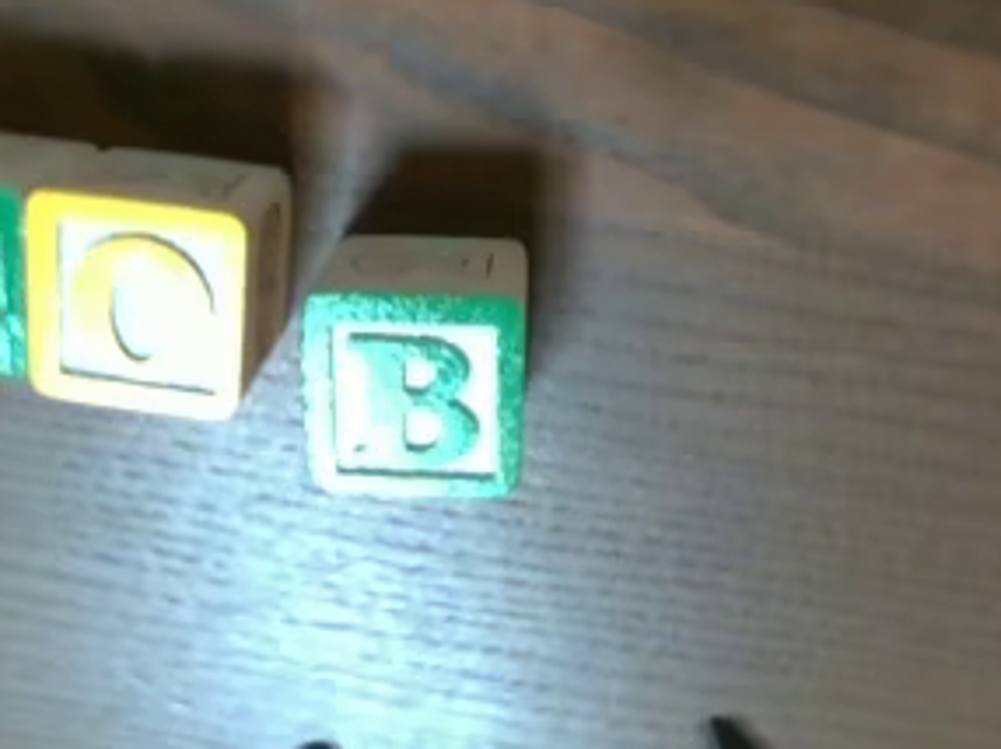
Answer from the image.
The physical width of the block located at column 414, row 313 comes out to 3 cm.
